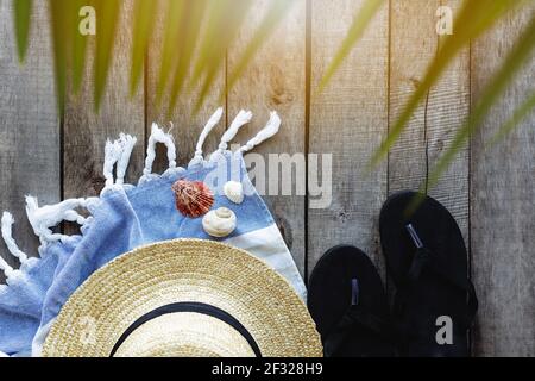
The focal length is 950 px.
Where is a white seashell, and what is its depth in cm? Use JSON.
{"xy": [219, 223], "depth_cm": 119.3}
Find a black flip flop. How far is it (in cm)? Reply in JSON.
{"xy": [428, 276], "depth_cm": 123.4}
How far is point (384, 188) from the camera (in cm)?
122.9
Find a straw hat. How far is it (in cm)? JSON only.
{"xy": [183, 306], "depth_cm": 111.3}
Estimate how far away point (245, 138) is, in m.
1.227
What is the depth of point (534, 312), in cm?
123.1
